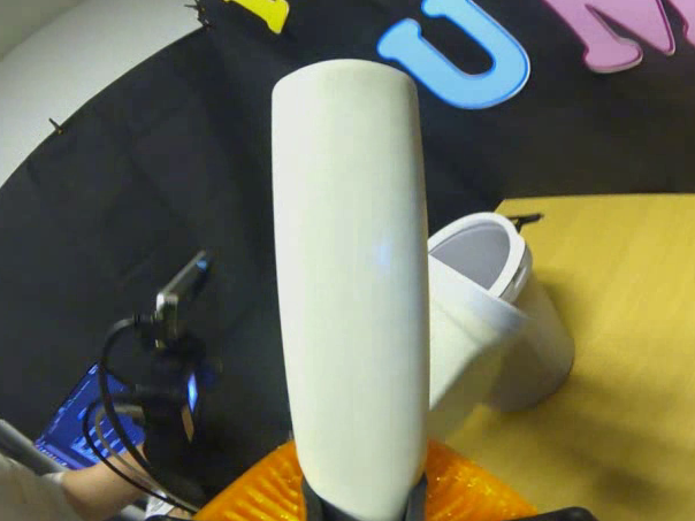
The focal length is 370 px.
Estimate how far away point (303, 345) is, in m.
0.085
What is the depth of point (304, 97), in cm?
7.5
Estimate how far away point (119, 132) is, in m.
0.860
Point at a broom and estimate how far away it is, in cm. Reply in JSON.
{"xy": [346, 284], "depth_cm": 7.9}
